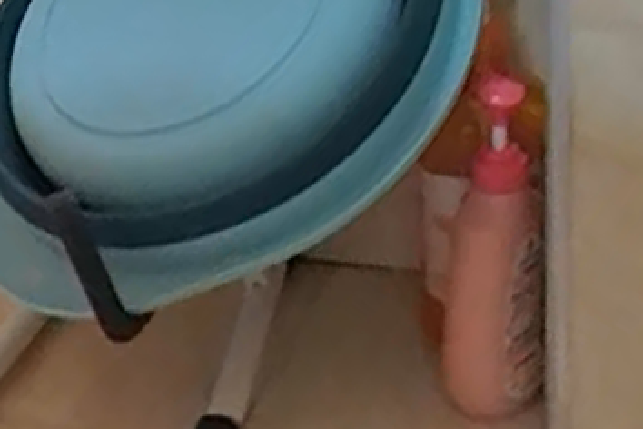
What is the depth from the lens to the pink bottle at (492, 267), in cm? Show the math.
Edge pixels: (492, 74), (492, 418)
Actual size parallel to the image plane ≈ 23.1 cm
Size in the image = 418 - 74 = 344 px
Focal length ≈ 1160 px
Distance from the camera = focal length × actual size / size in the image = 1160 × 23.1 / 344 = 77.9 cm
